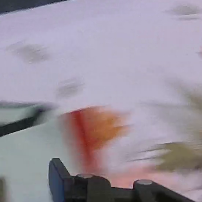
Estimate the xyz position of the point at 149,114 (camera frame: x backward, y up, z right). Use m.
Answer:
(-0.237, -0.011, 0.043)

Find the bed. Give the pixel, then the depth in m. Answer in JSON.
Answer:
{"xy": [102, 33], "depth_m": 0.346}

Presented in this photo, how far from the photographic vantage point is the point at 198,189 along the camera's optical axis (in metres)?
0.179

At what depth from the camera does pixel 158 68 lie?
0.929 feet

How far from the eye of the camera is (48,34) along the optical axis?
0.356 meters

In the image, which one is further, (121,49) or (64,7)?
(64,7)

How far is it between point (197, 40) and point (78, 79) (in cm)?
15.9

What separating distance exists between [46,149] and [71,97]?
0.074 meters

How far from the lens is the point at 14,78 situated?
0.946 feet

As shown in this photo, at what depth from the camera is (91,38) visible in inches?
13.28

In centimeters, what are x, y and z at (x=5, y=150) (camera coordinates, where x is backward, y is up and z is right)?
(-20.3, -4.0, -7.5)

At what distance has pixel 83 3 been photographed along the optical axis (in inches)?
16.57

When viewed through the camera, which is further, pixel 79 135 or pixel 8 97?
pixel 8 97

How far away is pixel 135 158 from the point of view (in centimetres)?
20.4

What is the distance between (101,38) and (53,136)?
0.172 metres

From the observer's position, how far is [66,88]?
271 mm

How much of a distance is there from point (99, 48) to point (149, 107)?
110mm
